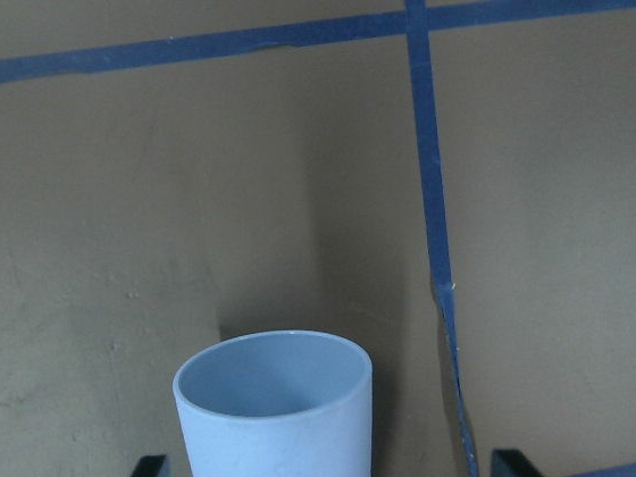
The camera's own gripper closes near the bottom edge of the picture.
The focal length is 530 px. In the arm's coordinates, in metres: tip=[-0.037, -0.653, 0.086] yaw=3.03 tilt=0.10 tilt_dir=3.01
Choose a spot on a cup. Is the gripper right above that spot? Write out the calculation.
Cup: at (274, 403)
Going straight down, the gripper lands at: (317, 437)
Error right in the image: about -0.011 m
Error up in the image: about -0.012 m (as if seen from straight overhead; perspective puts the point's pixel above the landing spot)
Image right, in the arm's axes = (cos(yaw), sin(yaw)) = (cos(3.03), sin(3.03)) = (-0.994, 0.111)
Image up, in the arm's axes = (-sin(yaw), cos(yaw)) = (-0.111, -0.994)
Move = error right * image right + error up * image up = -0.011 * (-0.994, 0.111) + (-0.012) * (-0.111, -0.994) = (0.012, 0.011) m
Target = tip + move = (-0.037, -0.653) + (0.012, 0.011) = (-0.025, -0.642) m
Distance to move = sqrt(0.012^2 + 0.011^2) = 0.016 m
Lined up (within 0.02 m)? 0.016 < 0.02, so yes
